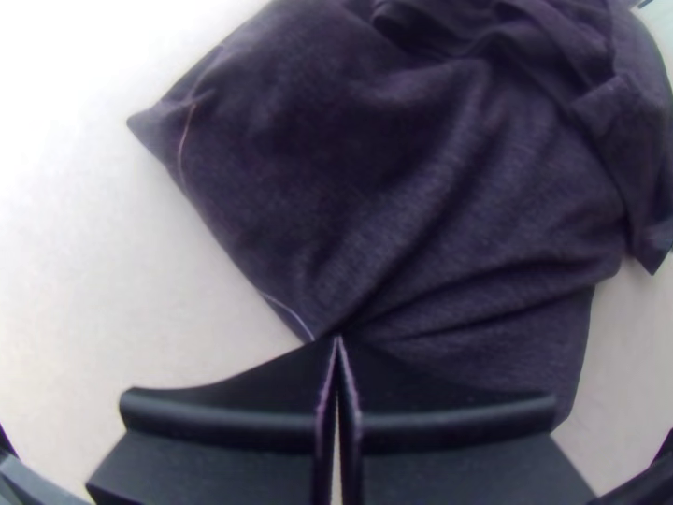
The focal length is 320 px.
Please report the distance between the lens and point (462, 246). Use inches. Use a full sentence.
The z-distance from the camera to point (462, 246) is 4.1 in.
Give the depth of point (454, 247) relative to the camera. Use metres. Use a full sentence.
The camera is separated from point (454, 247) by 0.105 m.
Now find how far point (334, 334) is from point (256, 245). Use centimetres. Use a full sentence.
The estimated distance from point (334, 334) to point (256, 245) is 3.9 cm.
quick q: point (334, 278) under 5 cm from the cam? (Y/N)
N
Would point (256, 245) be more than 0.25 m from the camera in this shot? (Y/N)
N
